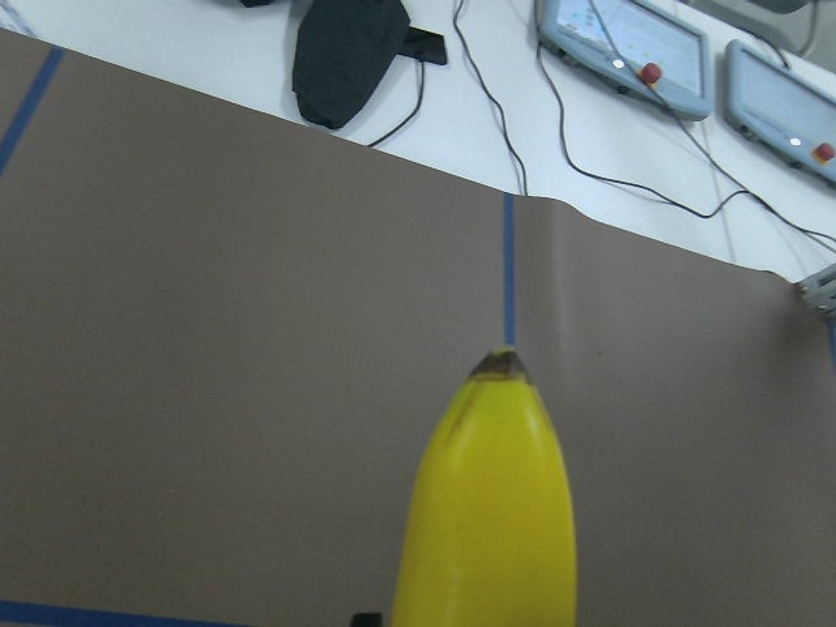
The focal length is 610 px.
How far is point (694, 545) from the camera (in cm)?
49.4
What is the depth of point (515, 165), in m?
0.748
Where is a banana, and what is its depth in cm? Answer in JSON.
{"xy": [489, 545], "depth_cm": 12.5}
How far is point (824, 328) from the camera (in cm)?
67.5
